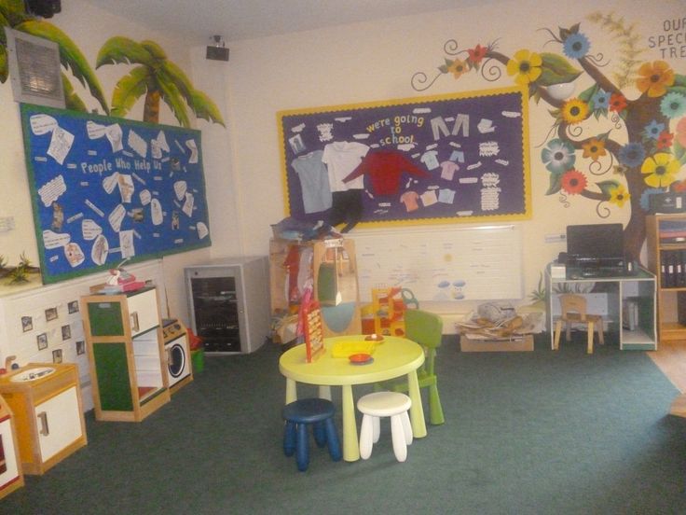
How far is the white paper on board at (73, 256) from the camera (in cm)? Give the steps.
Edge pixels: (68, 243), (79, 265)
Real size ≈ 17.9 cm
Size in pixels = √((79 - 68)² + (265 - 243)²) = 25 px
Focal length ≈ 570 px
Distance = focal length × real size / size in pixels = 570 × 17.9 / 25 = 408.1 cm
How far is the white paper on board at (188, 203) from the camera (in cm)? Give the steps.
Edge pixels: (191, 193), (186, 214)
Real size ≈ 21.7 cm
Size in pixels = √((191 - 186)² + (214 - 193)²) = 22 px
Distance = focal length × real size / size in pixels = 570 × 21.7 / 22 = 562.2 cm
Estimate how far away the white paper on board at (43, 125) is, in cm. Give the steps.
Edge pixels: (29, 124), (58, 124)
Real size ≈ 19.0 cm
Size in pixels = 58 - 29 = 29 px
Distance = focal length × real size / size in pixels = 570 × 19.0 / 29 = 373.4 cm
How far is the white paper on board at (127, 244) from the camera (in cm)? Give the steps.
Edge pixels: (126, 230), (127, 259)
Real size ≈ 23.7 cm
Size in pixels = √((127 - 126)² + (259 - 230)²) = 29 px
Distance = focal length × real size / size in pixels = 570 × 23.7 / 29 = 465.8 cm
